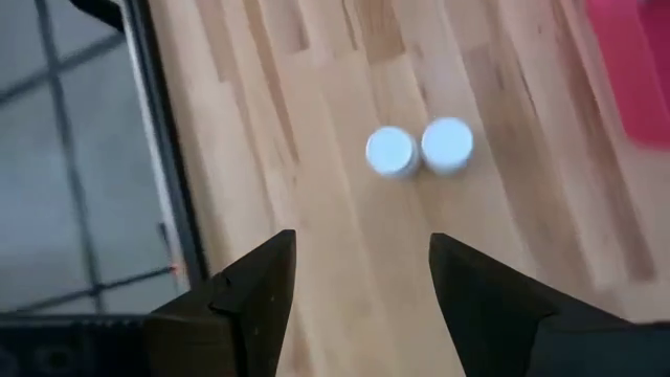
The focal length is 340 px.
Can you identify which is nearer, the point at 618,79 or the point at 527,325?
the point at 527,325

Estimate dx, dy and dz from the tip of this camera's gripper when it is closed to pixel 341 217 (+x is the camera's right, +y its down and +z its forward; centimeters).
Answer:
(-0.5, 0.7, 23.1)

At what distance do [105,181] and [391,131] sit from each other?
5.593 ft

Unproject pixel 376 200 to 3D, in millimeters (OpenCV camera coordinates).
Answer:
(38, 9, 330)

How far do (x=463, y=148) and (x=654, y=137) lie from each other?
13.1 cm

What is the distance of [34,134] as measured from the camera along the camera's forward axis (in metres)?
1.697

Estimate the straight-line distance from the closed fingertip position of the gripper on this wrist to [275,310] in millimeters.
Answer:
38

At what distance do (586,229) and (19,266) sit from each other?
234.0 cm

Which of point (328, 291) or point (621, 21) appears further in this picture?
point (328, 291)

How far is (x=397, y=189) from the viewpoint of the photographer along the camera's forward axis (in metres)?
0.325

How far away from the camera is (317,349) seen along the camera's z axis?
346mm

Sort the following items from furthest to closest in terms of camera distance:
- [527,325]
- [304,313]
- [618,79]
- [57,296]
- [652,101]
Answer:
[57,296], [304,313], [618,79], [652,101], [527,325]

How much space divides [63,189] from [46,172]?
5.71 inches

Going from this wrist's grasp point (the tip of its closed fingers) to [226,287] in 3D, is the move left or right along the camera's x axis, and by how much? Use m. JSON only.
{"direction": "left", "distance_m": 0.032}

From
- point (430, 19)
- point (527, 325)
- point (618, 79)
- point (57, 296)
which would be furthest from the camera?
point (57, 296)

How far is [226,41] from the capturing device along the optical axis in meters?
0.383

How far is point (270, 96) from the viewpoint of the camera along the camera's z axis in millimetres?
366

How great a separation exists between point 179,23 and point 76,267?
66.09 inches

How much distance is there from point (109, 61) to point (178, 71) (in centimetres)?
152.6

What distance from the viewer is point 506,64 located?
29.8 cm

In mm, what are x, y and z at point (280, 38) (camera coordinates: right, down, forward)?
(-61, -165, 364)

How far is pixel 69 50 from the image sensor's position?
164.3 cm

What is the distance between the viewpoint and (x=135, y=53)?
1.335 feet

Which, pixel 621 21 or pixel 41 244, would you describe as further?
pixel 41 244

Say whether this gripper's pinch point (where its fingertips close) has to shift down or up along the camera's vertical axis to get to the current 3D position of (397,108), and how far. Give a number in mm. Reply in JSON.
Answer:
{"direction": "up", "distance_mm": 99}

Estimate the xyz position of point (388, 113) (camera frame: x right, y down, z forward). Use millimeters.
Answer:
(50, -75, 328)

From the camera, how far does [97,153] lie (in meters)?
1.568
